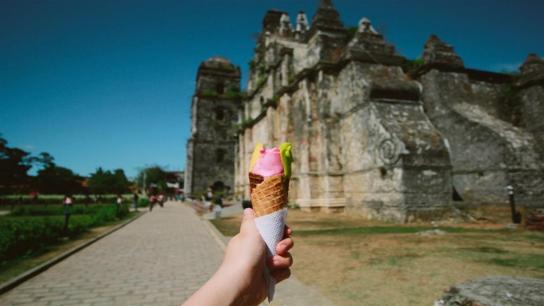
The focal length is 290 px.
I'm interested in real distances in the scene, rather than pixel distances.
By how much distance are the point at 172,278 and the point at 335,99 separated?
36.5 ft

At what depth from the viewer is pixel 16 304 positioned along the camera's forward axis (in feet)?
11.4

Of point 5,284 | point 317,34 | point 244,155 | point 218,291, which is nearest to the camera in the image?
point 218,291

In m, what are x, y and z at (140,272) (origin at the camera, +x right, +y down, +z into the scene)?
(-2.26, 2.05, 4.93)

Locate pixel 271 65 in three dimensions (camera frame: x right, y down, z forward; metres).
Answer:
(-0.06, -6.46, 21.09)

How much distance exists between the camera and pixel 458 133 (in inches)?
419

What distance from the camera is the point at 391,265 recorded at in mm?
4449

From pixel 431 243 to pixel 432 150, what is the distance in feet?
13.6

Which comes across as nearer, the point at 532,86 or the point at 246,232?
the point at 246,232

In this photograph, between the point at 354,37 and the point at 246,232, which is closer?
the point at 246,232

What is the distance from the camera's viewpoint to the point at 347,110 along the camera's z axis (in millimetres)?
12531

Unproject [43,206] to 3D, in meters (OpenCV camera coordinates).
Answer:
(-18.62, 4.39, 23.36)

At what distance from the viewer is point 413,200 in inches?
350

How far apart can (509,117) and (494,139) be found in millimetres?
4191

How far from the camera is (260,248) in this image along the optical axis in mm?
1131

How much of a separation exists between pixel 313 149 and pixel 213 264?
9.21 meters

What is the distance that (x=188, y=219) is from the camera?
14211mm

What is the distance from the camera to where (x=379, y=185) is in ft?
32.6

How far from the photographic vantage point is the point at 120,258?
596 cm

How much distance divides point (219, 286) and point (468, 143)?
38.4 ft

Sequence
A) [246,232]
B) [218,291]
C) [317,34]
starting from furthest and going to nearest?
[317,34], [246,232], [218,291]

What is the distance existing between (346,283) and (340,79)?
36.7 ft
